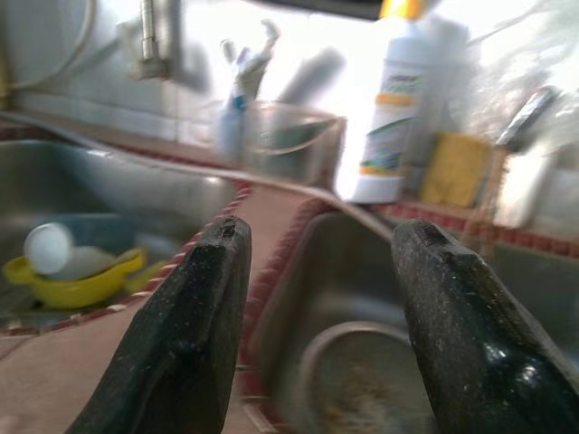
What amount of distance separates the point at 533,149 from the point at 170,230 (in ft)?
1.564

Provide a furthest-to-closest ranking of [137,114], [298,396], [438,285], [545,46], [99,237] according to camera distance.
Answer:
[137,114], [99,237], [545,46], [298,396], [438,285]

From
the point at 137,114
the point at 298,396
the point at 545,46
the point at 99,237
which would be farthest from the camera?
the point at 137,114

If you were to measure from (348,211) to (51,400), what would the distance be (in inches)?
13.25

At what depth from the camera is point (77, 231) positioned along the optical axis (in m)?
0.401

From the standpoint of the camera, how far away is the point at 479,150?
44.0cm

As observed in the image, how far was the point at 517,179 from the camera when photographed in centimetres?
41.5

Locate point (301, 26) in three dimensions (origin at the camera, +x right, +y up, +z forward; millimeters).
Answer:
(16, 245, 475)

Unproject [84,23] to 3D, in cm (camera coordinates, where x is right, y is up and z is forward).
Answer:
(-28.7, 26.7, 50.6)

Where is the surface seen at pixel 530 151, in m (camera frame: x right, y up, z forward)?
(0.263, 0.068, 0.394)

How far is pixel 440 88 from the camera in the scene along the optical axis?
45.6 cm

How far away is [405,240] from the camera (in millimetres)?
93

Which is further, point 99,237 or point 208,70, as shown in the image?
point 208,70

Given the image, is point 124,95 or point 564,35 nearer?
point 564,35

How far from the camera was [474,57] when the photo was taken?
43.0cm

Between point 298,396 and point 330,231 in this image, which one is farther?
point 330,231

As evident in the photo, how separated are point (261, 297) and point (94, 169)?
400 millimetres

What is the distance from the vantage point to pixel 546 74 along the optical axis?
1.144 ft

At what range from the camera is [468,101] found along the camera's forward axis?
1.338 ft

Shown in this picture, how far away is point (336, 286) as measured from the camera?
1.575 ft

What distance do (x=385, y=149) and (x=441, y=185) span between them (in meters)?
0.107

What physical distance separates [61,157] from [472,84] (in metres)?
0.572

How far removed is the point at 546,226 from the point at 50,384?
0.499 meters
